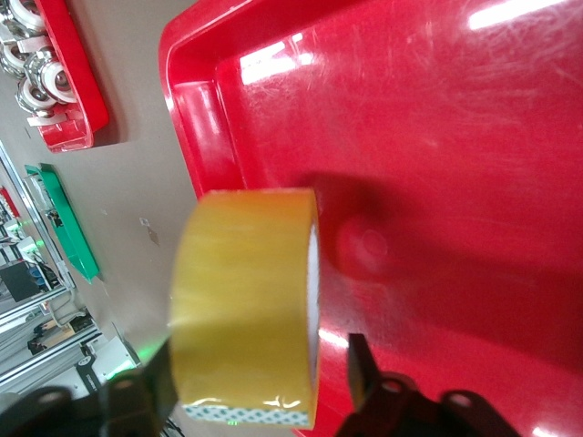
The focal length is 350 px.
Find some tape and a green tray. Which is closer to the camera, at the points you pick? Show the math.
Tape: pixel (243, 343), depth ≈ 12.9 cm
Green tray: pixel (69, 234), depth ≈ 89.1 cm
Depths: 12.9 < 89.1
Answer: tape
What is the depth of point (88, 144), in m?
0.411
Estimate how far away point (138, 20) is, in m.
0.282
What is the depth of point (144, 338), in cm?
86.1
